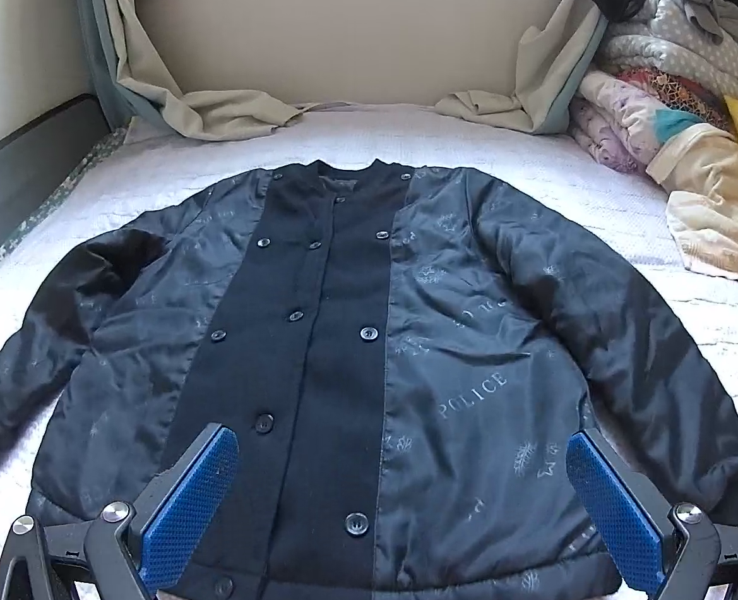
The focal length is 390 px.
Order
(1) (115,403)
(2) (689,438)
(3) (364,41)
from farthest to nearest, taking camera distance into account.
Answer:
(3) (364,41), (1) (115,403), (2) (689,438)

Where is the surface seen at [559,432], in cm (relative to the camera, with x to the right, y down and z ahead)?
(12.6, 8.8, 22.6)

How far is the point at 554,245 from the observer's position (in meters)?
0.342

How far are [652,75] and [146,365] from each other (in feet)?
3.163

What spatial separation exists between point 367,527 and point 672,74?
0.863 metres

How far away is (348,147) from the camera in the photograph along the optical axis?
2.443 feet

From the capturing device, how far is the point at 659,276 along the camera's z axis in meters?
0.390

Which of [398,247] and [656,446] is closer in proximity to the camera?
[656,446]

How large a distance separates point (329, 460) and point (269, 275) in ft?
0.765

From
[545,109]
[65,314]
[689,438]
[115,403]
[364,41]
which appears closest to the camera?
[689,438]

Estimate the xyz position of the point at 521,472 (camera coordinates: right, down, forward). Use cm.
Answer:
(9.3, 10.6, 21.1)

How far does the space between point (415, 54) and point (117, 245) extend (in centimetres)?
86.5

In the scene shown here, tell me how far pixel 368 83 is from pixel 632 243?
807mm

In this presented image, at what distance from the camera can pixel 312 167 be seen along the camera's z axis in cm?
58.8

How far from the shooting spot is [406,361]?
301 millimetres

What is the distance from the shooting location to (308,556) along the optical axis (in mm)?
191

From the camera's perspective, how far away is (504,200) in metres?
0.466

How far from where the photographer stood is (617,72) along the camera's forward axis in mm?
649

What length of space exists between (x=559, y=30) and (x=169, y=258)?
3.050ft

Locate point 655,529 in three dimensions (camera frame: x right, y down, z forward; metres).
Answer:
(0.060, 0.048, 0.055)

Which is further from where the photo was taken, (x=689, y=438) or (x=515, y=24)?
(x=515, y=24)

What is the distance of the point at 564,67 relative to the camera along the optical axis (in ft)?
2.251

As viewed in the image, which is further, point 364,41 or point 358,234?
point 364,41
